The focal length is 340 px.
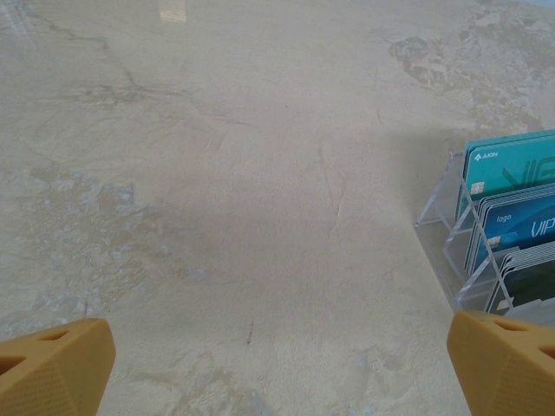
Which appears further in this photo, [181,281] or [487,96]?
[487,96]

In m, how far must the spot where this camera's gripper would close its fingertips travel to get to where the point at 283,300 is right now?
0.133

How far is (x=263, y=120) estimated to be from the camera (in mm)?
292

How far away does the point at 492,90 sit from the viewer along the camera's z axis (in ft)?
1.176

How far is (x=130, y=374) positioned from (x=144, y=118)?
0.618 ft

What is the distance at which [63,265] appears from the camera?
213 mm

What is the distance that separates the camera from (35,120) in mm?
258

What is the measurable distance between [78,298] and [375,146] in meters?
0.253

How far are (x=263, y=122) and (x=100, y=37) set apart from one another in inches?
6.81

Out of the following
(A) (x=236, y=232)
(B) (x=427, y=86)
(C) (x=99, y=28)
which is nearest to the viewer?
(A) (x=236, y=232)

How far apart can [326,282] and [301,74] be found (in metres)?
0.201

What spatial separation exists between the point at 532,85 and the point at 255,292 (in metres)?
0.387

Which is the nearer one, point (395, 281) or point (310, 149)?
point (395, 281)

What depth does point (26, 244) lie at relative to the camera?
0.215 metres

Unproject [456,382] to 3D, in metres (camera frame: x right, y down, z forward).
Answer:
(0.118, 0.115, 0.217)

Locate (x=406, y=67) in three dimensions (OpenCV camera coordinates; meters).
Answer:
(0.140, -0.146, 0.354)

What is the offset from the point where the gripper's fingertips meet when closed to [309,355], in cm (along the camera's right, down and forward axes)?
(2.1, 6.0, 11.7)

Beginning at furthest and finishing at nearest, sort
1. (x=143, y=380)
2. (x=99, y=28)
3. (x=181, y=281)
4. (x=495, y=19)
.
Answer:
(x=495, y=19), (x=99, y=28), (x=181, y=281), (x=143, y=380)

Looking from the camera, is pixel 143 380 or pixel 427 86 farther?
pixel 427 86

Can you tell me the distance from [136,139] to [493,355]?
0.259m

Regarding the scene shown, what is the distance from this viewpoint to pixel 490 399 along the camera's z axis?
0.254 feet

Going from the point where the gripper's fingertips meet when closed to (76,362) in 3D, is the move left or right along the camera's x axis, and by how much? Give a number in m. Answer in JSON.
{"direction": "left", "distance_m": 0.048}

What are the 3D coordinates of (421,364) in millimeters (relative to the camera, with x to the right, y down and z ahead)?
(96, 104, 219)

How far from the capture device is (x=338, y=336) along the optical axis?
8.61 inches

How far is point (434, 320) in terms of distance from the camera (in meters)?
0.233

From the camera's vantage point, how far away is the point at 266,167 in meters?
0.270

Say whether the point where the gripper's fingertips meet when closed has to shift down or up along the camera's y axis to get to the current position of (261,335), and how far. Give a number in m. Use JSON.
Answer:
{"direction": "down", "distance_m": 0.047}
